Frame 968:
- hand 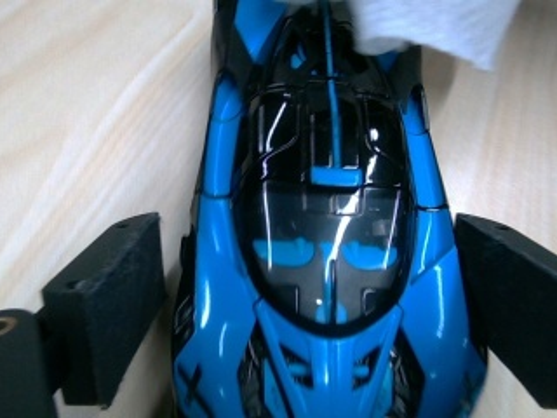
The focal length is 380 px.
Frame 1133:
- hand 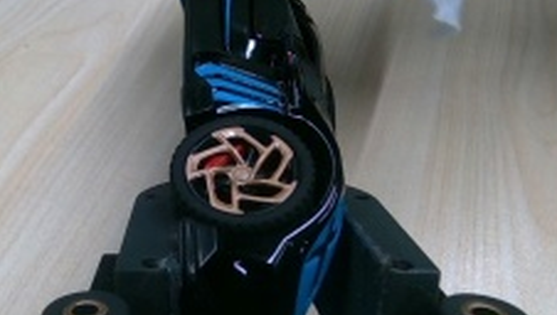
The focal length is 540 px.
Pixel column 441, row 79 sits 20 cm from the camera.
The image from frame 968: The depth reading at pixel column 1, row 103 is 12 cm.
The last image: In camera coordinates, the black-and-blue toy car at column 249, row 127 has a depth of 7 cm.
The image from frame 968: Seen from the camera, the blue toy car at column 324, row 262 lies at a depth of 7 cm.
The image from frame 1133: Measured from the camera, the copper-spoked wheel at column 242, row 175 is 7 cm away.
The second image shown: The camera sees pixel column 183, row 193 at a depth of 7 cm.
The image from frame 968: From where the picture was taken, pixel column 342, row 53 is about 9 cm away.
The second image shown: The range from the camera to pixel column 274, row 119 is 8 cm.
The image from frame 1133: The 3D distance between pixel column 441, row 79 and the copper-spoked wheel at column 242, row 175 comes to 15 cm.
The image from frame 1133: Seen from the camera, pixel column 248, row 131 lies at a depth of 7 cm.
